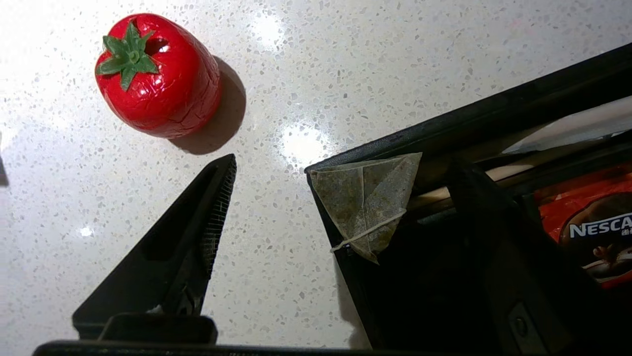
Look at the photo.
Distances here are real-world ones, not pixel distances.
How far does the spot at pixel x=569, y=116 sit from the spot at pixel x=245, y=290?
8.6 inches.
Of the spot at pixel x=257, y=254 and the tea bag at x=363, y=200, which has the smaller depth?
The tea bag at x=363, y=200.
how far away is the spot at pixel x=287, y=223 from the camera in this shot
9.0 inches.
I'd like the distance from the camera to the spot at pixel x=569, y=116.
5.3 inches.
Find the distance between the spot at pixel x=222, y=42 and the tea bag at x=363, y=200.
7.9 inches.
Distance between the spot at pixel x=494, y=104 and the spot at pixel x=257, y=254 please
7.0 inches.
